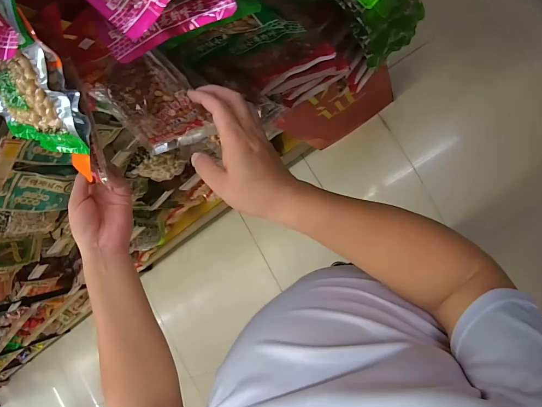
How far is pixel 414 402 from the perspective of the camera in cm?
19.4

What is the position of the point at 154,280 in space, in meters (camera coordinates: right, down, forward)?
(-0.698, 0.463, 1.905)

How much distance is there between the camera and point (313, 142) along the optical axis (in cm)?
138.8

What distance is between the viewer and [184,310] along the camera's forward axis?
1867 mm

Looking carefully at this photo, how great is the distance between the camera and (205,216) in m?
1.642

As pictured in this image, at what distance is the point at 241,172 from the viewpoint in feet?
1.125

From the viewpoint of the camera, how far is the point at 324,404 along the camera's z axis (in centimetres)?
23.0

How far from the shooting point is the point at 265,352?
0.324m

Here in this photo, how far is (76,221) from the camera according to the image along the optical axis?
35.7 centimetres

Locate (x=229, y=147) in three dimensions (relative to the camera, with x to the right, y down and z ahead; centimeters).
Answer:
(-4.2, -5.8, 34.5)

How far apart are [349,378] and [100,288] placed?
0.299 m

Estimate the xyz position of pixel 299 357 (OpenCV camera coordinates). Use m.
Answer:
(0.032, 0.145, 0.298)

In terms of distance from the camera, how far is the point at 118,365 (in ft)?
1.088
